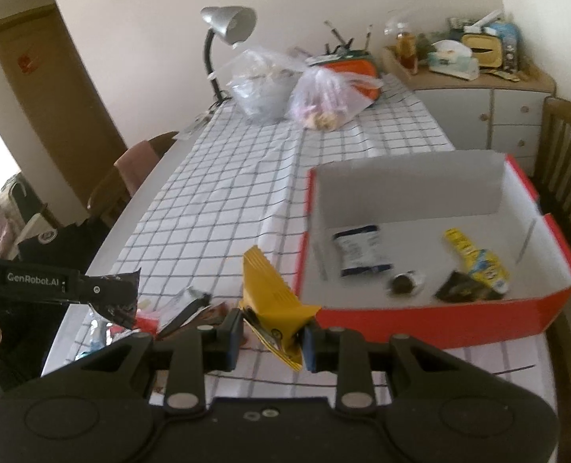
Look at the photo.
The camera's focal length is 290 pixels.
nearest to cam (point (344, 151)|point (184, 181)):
Point (344, 151).
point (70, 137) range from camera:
1.882 m.
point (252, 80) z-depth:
0.747 m.
